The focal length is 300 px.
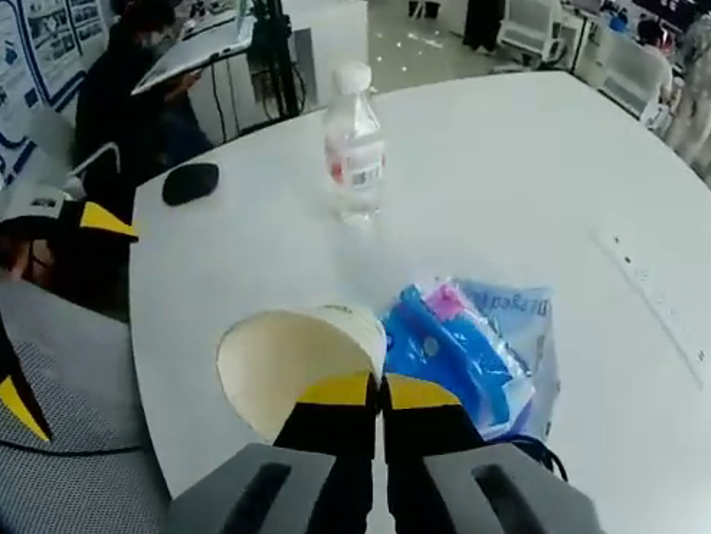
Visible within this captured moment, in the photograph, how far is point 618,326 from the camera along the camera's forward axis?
24.3 centimetres

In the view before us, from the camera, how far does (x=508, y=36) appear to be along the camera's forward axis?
1789mm

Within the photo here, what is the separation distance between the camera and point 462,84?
0.55 meters

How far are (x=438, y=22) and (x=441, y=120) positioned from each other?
4.74 m

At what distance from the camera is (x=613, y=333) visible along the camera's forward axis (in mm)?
240

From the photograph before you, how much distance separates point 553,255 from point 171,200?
514 mm

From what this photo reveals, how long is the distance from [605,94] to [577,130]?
1.82m

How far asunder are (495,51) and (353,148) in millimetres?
3670

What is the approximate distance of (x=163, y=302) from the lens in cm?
30.2

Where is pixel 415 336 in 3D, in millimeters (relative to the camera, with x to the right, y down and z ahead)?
(48, 56, 239)

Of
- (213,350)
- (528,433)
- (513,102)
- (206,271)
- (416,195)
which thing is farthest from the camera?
(513,102)

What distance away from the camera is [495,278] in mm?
294

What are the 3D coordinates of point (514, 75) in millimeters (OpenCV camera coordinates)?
(406, -491, 591)

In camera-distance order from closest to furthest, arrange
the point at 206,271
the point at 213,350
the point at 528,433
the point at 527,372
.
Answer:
1. the point at 528,433
2. the point at 527,372
3. the point at 213,350
4. the point at 206,271

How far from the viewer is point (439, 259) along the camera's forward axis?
1.023 ft

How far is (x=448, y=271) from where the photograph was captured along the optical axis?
30.4 cm

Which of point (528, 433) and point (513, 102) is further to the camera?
point (513, 102)

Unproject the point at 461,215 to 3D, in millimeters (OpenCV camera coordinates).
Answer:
(126, -61, 344)

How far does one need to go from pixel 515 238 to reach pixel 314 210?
0.24 meters

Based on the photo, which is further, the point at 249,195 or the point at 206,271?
the point at 249,195

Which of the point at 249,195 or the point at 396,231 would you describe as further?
the point at 249,195

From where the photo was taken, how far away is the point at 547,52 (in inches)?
65.29

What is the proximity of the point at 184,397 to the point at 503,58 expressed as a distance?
3845 millimetres
